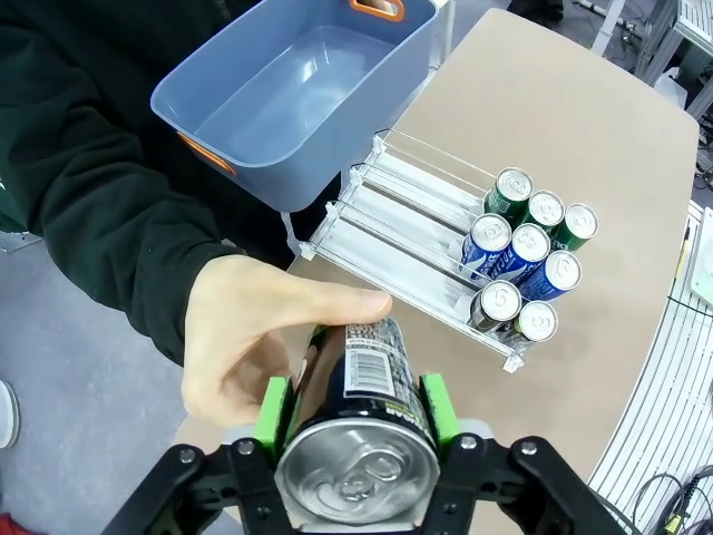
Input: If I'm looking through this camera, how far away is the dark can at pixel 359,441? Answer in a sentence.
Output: The camera is separated from the dark can at pixel 359,441 by 0.103 meters.
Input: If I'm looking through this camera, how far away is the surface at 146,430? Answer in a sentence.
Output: The camera is separated from the surface at 146,430 by 1.423 meters.
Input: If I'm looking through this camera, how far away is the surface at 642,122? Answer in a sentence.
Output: The camera is separated from the surface at 642,122 by 0.677 meters.
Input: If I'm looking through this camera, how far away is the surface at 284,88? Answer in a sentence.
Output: The camera is separated from the surface at 284,88 by 0.445 meters.
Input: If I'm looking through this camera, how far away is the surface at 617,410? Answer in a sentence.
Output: The camera is separated from the surface at 617,410 by 0.525 meters.
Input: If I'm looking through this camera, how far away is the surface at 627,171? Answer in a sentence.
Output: The camera is separated from the surface at 627,171 by 0.645 meters.
